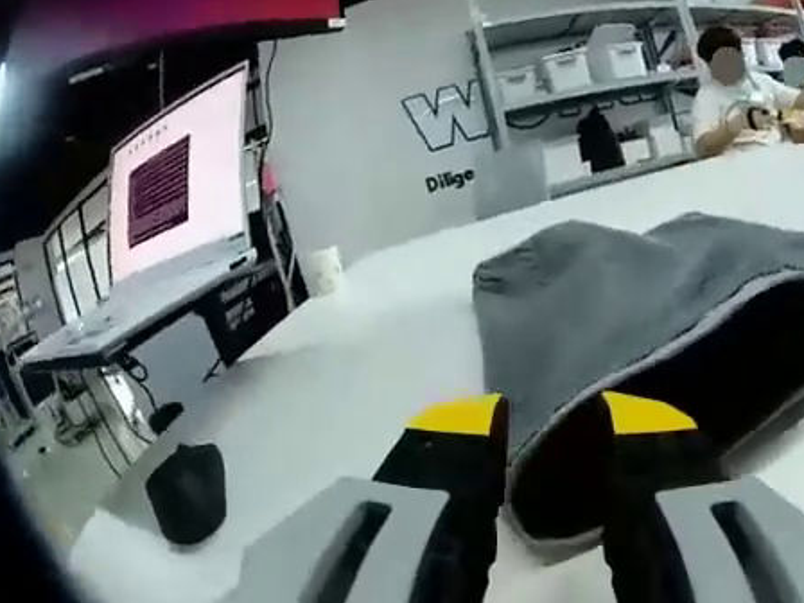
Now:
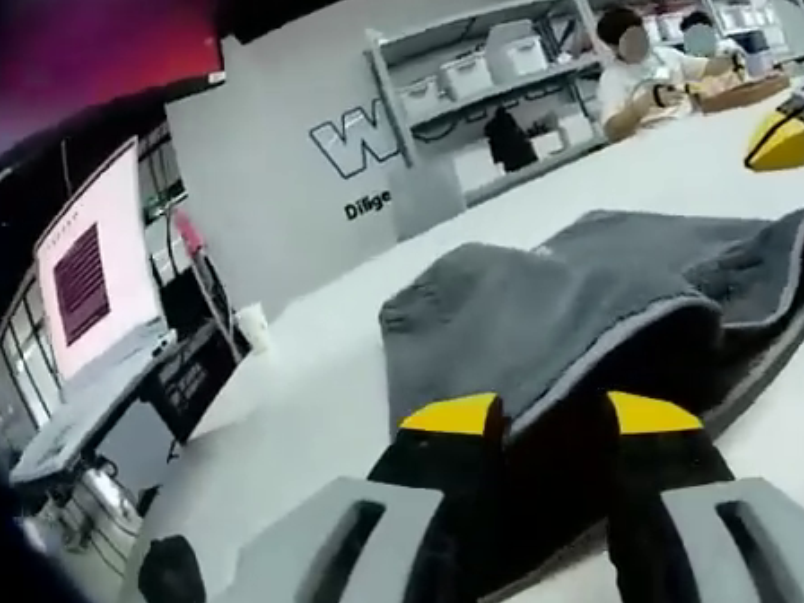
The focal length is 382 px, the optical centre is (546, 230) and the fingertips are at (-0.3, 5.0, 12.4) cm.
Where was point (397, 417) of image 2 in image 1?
[491, 366]
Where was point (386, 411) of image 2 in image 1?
[480, 363]
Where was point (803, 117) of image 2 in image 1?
out of view
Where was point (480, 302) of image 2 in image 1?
[582, 272]
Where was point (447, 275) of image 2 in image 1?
[551, 244]
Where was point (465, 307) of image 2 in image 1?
[566, 276]
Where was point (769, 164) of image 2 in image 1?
out of view
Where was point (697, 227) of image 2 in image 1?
[792, 237]
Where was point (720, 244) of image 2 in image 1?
out of view
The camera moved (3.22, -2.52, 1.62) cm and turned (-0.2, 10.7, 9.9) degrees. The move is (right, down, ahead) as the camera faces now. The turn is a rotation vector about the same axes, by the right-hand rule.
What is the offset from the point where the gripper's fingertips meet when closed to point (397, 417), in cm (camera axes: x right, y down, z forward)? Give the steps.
Same point in image 1: (491, 366)
Lens distortion: too large to triangulate
Depth by eye ≈ 22.2 cm
Right of the camera ≈ -10.1 cm
Down from the camera ≈ 12.7 cm
Offset = (right, down, depth) − fingertips = (-10.1, 12.7, 22.2) − (-0.3, 5.0, 12.4) = (-9.8, 7.7, 9.8) cm
Between the fingers? no
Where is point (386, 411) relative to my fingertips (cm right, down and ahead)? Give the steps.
Same point in image 1: (480, 363)
Lens distortion: too large to triangulate
Depth by eye ≈ 24.9 cm
Right of the camera ≈ -12.2 cm
Down from the camera ≈ 13.9 cm
Offset = (right, down, depth) − fingertips = (-12.2, 13.9, 24.9) − (-0.3, 5.0, 12.4) = (-11.9, 8.9, 12.5) cm
Between the fingers? no
